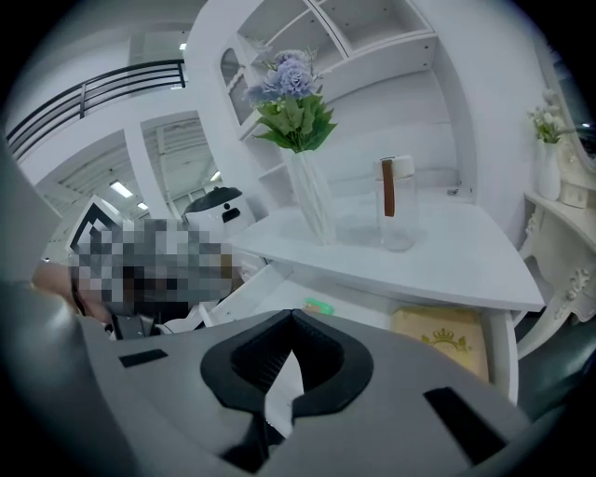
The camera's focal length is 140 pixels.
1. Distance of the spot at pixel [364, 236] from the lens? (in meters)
The camera is 0.307 meters from the spot at pixel [364, 236].
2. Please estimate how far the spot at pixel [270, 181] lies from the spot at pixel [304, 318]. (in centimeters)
roughly 90.4 centimeters
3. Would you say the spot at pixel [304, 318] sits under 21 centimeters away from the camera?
yes
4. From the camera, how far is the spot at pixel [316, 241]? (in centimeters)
Looks like 34.1 centimeters.
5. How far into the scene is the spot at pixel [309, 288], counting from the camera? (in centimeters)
39.6 centimeters or so.
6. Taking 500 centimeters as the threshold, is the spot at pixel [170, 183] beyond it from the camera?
no
